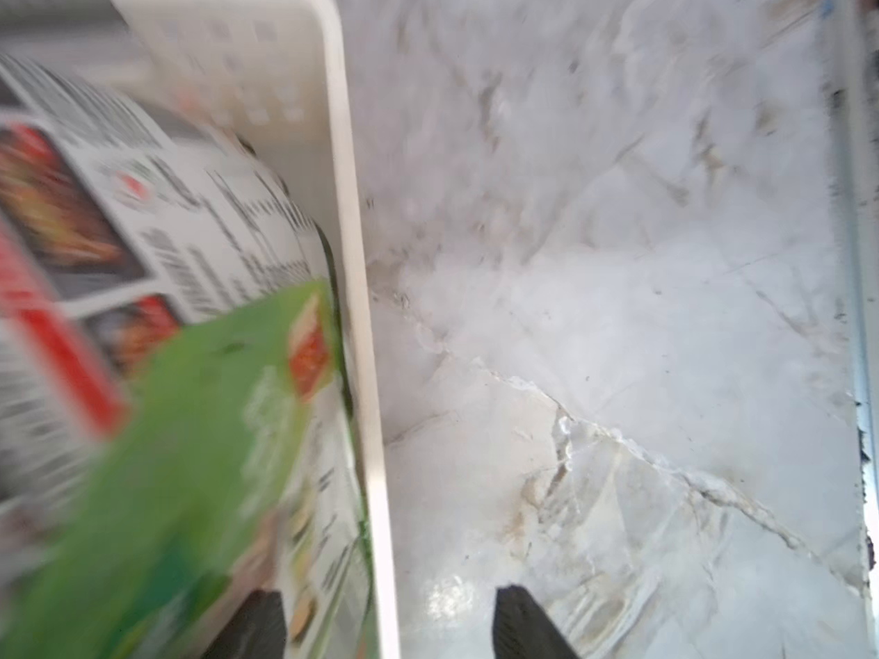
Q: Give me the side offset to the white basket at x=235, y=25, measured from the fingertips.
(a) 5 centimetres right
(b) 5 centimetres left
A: b
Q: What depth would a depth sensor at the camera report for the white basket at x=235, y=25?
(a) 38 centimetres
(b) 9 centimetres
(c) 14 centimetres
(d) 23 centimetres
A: c
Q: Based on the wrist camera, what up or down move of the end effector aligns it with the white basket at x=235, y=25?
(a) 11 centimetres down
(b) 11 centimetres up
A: b
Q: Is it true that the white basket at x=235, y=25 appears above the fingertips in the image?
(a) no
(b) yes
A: b
